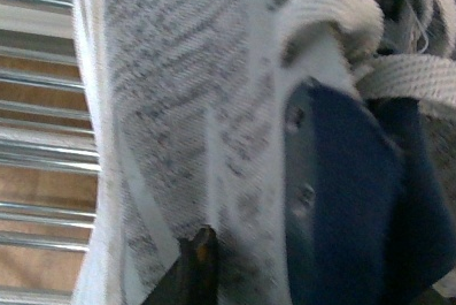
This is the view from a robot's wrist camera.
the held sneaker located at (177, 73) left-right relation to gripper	Left
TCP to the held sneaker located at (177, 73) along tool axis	25 mm
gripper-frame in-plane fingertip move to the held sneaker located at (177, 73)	Left: 25 mm / up: 31 mm
